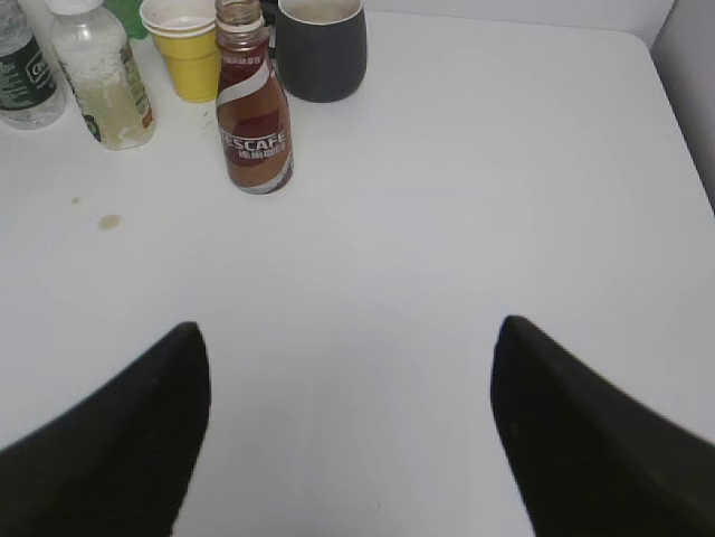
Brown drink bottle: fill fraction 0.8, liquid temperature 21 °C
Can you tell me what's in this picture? A white table with bottles and cups grouped near its far left edge, and two dark gripper fingers in the foreground.
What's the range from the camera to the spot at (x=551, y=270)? 41.9 cm.
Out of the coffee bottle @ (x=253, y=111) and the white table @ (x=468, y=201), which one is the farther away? The white table.
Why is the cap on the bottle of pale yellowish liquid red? It isn't red; the cap is white.
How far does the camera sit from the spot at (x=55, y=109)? 50.0 cm.
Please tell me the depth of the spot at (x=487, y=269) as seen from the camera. 41.8 cm.
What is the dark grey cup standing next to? The dark grey cup is next to the bottle of brown liquid.
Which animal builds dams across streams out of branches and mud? The beaver
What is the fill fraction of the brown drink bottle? 0.8
